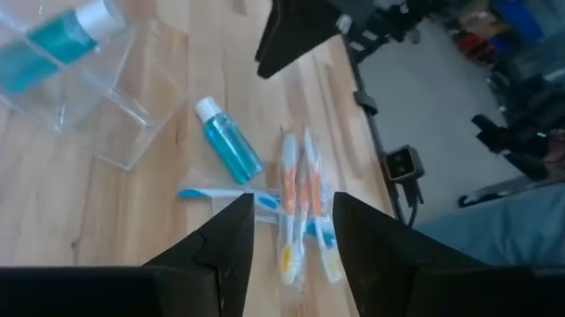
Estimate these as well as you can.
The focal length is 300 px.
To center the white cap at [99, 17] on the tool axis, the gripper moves 118 millimeters left and 72 millimeters up.
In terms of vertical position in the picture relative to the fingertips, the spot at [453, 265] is further down.
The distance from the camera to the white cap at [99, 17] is 188 millimeters.
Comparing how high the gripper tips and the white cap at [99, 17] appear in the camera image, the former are lower.
